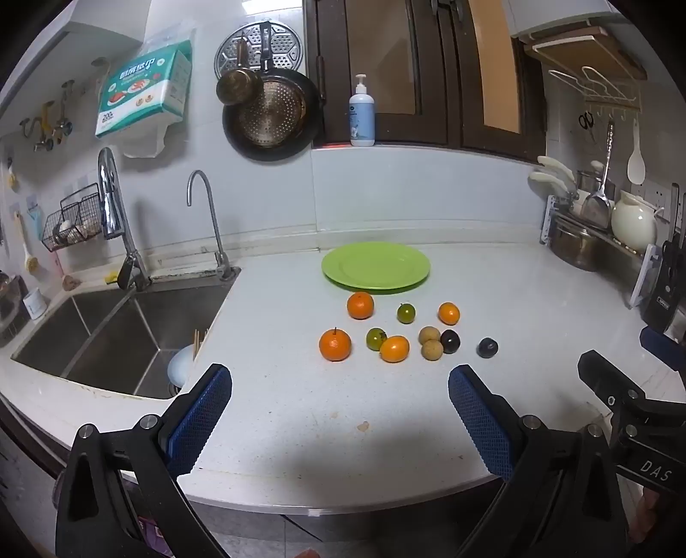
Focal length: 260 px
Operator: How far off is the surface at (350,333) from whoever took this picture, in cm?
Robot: I'd say 36.9 centimetres.
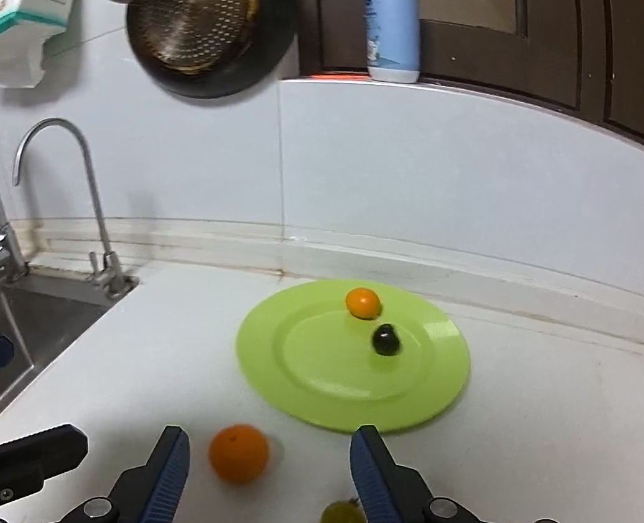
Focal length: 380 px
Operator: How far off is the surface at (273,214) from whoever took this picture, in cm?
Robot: I'd say 48.0 centimetres.
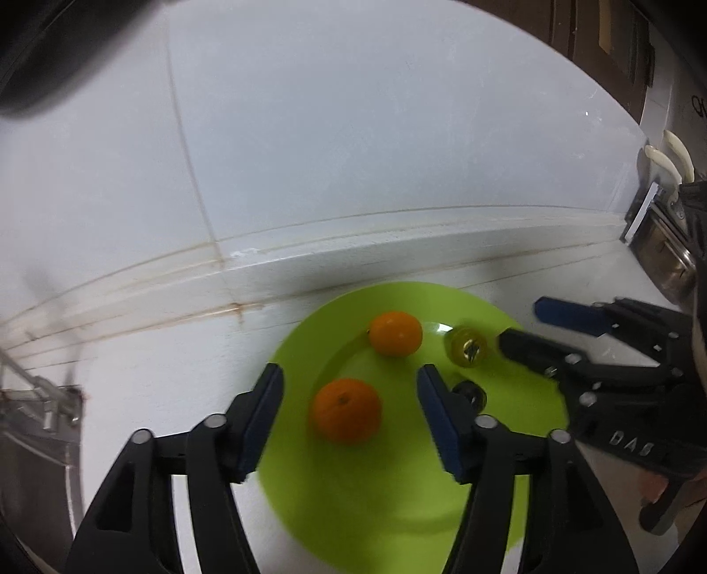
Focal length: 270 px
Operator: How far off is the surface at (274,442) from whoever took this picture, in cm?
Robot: I'd say 13.9 centimetres.
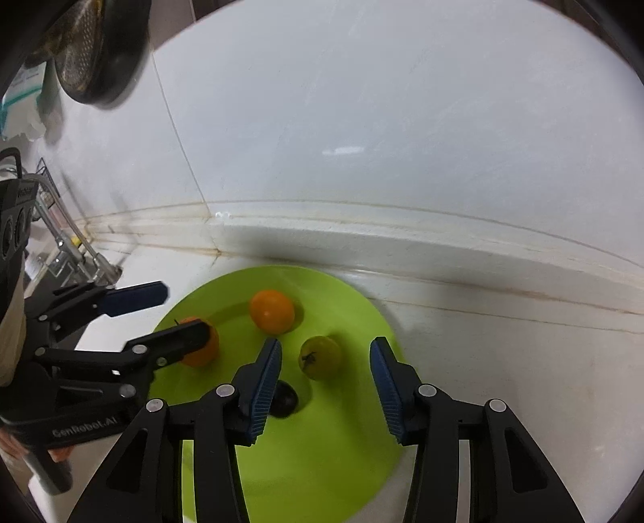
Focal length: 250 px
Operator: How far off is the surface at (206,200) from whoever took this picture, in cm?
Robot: I'd say 23.8 centimetres.
